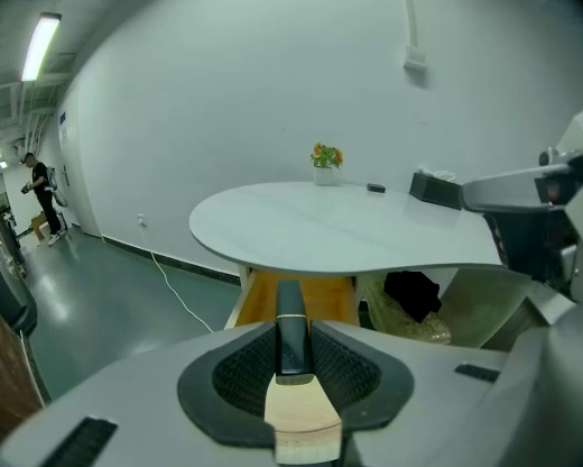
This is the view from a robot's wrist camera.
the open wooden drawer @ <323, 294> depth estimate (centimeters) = 38.4
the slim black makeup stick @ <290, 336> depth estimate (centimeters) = 10.4
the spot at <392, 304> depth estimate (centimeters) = 49.4
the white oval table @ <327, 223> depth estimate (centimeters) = 30.0
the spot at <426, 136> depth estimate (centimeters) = 52.6
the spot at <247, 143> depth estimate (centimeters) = 70.4
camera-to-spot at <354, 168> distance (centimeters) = 65.5
